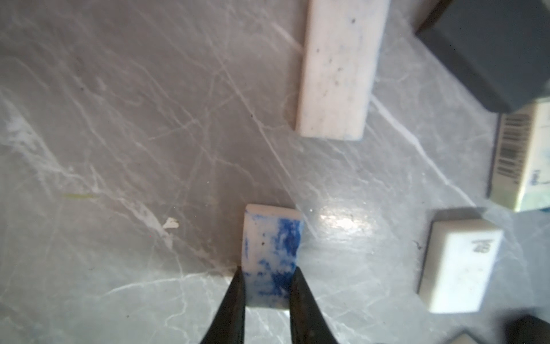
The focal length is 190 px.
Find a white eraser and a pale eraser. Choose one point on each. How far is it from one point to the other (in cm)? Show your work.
White eraser: pixel (465, 241), depth: about 8.4 cm
Pale eraser: pixel (273, 225), depth: about 8.1 cm
Offset in the image plane: about 8.4 cm
Depth offset = 8.4 - 8.1 = 0.3 cm
Total distance = sqrt(offset in the image plane^2 + depth offset^2) = sqrt(8.4^2 + 0.3^2) = 8.4 cm
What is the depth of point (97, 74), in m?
0.074
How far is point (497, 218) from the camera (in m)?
0.092
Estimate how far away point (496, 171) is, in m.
0.082
